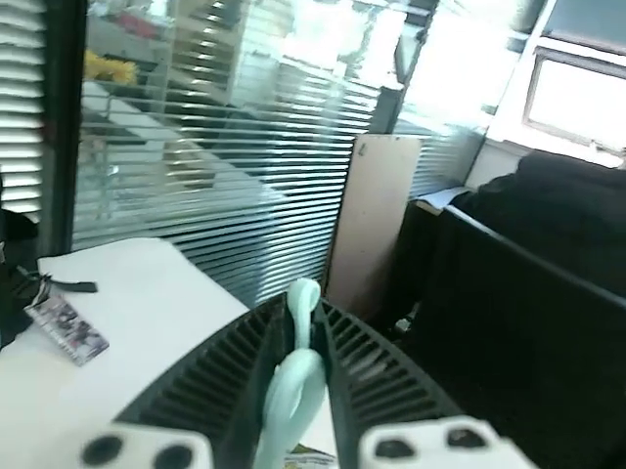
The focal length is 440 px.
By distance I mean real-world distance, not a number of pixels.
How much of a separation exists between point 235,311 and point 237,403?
2.128 ft

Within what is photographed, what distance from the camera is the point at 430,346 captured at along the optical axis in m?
0.840

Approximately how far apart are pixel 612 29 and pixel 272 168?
1482 mm

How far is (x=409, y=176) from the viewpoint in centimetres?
151.1

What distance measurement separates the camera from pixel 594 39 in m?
1.699

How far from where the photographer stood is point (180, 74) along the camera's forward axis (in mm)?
799

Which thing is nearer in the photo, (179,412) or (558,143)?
(179,412)

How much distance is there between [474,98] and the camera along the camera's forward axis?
176.1 centimetres

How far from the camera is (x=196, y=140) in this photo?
0.887 metres

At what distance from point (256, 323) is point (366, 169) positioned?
1.159 meters

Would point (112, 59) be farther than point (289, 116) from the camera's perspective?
No

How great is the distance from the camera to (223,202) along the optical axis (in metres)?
1.009

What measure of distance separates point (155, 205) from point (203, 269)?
0.224 metres

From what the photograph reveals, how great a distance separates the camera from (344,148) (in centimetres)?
126.8

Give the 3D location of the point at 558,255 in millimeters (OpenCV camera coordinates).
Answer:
(429, 38, 807)

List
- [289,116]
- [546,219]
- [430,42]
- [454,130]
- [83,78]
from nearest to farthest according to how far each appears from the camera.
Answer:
1. [83,78]
2. [546,219]
3. [289,116]
4. [430,42]
5. [454,130]

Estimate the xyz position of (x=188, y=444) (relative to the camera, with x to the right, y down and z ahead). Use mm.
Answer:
(-23, 36, 76)

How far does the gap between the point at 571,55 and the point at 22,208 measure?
1931mm

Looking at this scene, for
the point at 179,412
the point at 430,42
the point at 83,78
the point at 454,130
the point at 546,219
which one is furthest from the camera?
the point at 454,130

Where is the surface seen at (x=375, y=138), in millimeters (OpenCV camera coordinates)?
(147, -271, 1235)

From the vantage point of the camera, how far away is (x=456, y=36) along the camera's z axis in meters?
1.464

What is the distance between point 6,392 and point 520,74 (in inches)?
79.93

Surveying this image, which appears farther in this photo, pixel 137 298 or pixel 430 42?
pixel 430 42
